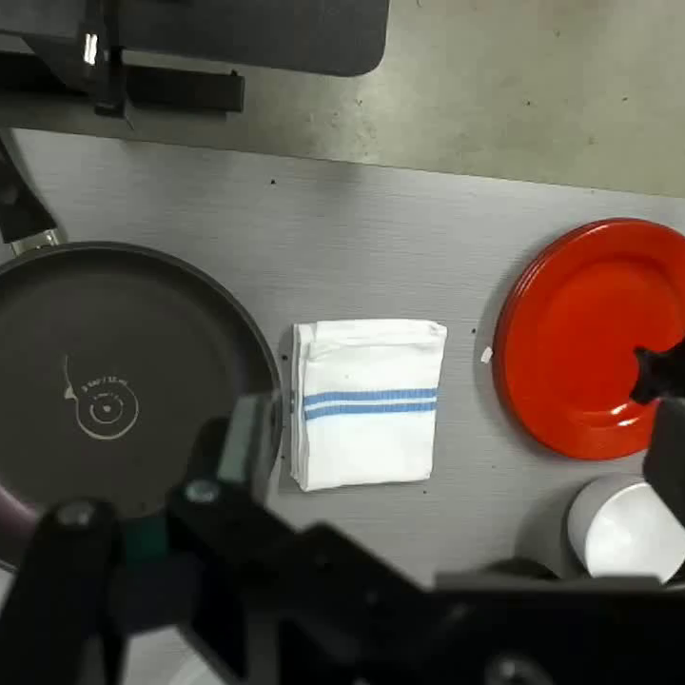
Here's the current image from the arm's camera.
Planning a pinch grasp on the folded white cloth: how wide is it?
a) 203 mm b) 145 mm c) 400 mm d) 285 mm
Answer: b)
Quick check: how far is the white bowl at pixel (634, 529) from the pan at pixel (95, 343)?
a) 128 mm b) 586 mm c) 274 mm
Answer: b)
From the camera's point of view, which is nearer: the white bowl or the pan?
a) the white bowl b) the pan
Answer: b)
